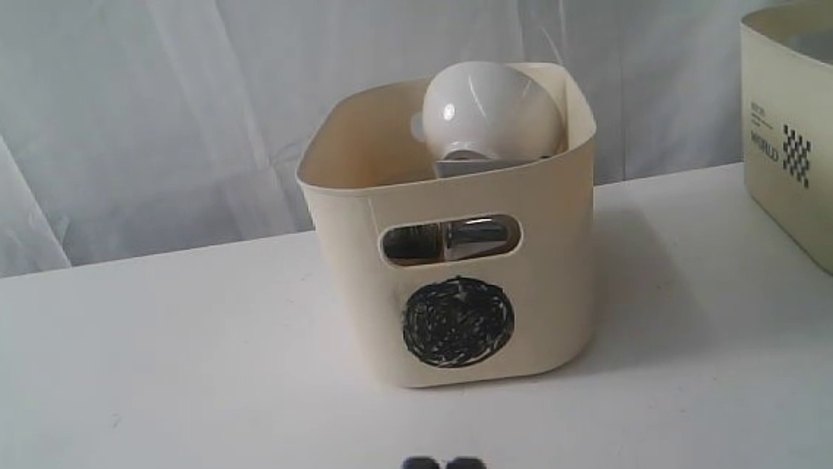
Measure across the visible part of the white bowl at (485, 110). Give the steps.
Physical size ≈ 10.2 cm
Edges: (423, 109), (558, 111)
Size in the image = √((558 − 423)² + (111 − 109)²) = 135 px
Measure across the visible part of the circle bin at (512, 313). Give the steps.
Physical size ≈ 15.7 cm
Edges: (323, 251), (592, 208)
Size in the image = √((592 − 323)² + (251 − 208)²) = 272 px
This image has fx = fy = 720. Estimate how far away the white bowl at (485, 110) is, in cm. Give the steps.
Distance = focal length × physical size ÷ size in the image = 720 × 10.2 ÷ 135 = 54.4 cm
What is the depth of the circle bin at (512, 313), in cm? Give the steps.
Distance = focal length × physical size ÷ size in the image = 720 × 15.7 ÷ 272 = 41.6 cm
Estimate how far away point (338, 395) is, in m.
0.47
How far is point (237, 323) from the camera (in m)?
0.59
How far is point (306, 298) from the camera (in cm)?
60.6
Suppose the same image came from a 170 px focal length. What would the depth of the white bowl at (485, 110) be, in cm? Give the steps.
Distance = focal length × physical size ÷ size in the image = 170 × 10.2 ÷ 135 = 12.8 cm
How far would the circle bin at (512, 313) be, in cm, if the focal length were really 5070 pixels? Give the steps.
Distance = focal length × physical size ÷ size in the image = 5070 × 15.7 ÷ 272 = 292.6 cm
